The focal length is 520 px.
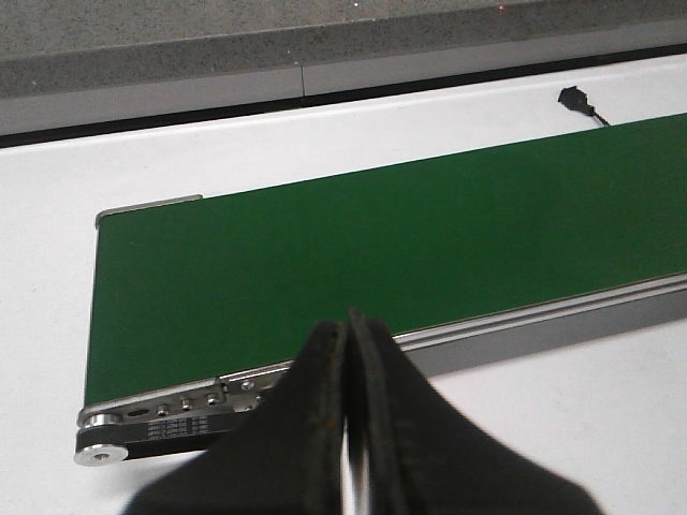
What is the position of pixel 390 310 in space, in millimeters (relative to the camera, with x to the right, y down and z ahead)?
(30, 50, 341)

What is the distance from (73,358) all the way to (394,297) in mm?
246

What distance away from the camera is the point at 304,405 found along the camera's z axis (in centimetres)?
7.8

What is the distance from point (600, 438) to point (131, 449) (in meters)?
0.30

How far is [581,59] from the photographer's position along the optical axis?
0.63m

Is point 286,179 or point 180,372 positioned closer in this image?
point 180,372

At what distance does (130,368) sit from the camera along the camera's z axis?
0.32 meters

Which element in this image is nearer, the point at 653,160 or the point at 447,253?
the point at 447,253

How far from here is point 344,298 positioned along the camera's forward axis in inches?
13.68

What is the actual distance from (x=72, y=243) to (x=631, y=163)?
47.7cm

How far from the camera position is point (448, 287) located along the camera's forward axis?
1.155 feet

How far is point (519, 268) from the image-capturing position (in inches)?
14.20

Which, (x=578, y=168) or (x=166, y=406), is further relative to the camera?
(x=578, y=168)

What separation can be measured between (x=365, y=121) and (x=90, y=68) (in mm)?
277

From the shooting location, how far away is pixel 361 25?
52.7 centimetres

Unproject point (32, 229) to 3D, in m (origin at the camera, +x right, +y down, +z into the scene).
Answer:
(-0.282, -0.004, 0.481)

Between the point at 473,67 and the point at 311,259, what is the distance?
1.180 ft

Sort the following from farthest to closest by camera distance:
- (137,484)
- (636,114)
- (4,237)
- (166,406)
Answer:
(636,114) > (4,237) > (137,484) > (166,406)

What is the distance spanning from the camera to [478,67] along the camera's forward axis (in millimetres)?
608

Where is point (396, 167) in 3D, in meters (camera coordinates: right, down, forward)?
(0.042, -0.053, 0.425)

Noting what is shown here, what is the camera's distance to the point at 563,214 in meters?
0.39

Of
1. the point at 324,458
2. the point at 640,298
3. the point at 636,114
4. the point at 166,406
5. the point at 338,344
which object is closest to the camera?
the point at 324,458

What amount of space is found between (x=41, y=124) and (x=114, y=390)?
369 millimetres
